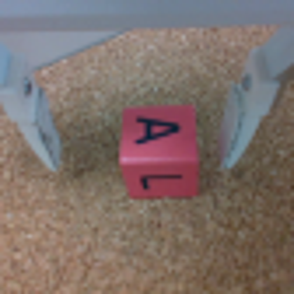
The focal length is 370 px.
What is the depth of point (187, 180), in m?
0.179
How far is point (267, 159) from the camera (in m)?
0.203
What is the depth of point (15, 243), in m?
0.184
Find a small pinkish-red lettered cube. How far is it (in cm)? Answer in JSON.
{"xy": [162, 152], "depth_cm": 16.7}
